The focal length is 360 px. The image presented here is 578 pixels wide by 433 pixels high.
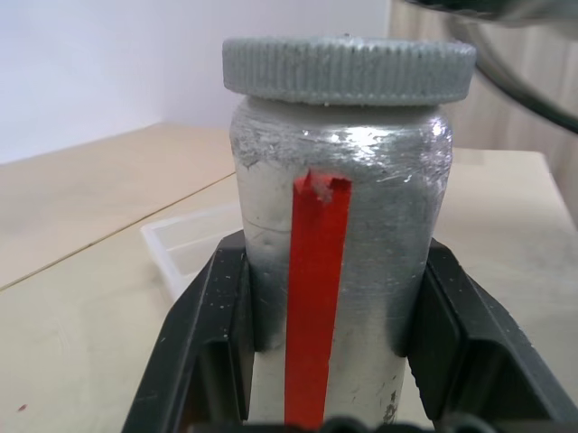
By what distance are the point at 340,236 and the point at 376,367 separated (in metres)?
0.04

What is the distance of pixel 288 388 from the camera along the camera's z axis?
0.235 ft

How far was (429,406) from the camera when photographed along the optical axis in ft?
0.23

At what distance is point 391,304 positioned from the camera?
0.07 m

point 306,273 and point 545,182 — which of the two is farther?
point 545,182

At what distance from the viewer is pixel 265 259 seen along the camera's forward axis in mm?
70

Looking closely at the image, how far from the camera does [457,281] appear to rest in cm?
6.9

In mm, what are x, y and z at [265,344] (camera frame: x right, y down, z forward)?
(-5, 28, 79)

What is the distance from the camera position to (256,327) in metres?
0.08

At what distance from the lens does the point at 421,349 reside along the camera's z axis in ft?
0.24

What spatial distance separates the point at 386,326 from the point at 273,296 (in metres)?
0.02

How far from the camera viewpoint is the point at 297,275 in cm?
6.2

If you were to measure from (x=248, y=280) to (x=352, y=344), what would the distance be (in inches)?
0.97

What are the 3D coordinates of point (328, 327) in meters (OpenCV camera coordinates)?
(0.007, 0.020, 0.065)

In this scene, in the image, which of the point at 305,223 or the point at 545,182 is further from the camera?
the point at 545,182

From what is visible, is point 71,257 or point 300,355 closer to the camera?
point 300,355

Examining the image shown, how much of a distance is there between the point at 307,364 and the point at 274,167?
0.126ft

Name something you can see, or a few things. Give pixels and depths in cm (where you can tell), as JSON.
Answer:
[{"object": "ribbed grey lid", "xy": [348, 68], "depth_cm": 5.4}, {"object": "clear box", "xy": [191, 251]}, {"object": "jar", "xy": [319, 271], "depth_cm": 6.1}]
